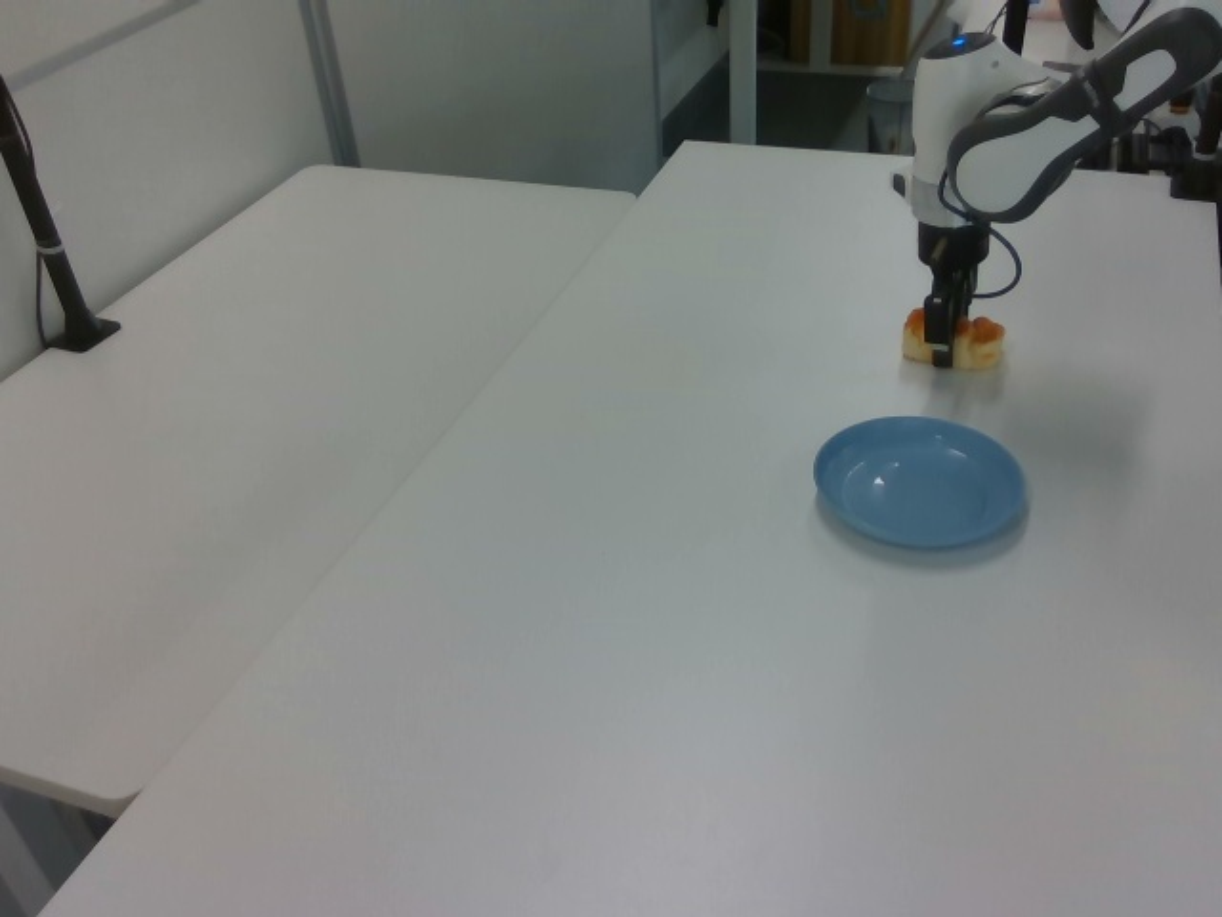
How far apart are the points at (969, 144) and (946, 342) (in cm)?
26.6
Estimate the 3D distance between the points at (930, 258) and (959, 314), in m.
0.073
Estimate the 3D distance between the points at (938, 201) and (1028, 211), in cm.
14.2
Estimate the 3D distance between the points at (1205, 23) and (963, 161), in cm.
22.0
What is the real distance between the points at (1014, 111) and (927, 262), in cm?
23.0
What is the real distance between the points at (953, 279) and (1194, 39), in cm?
37.0
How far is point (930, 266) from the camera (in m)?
1.256
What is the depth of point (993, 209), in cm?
107.0
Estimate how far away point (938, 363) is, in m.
1.311
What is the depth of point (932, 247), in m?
1.240
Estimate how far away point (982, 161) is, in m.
1.050
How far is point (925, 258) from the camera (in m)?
1.258
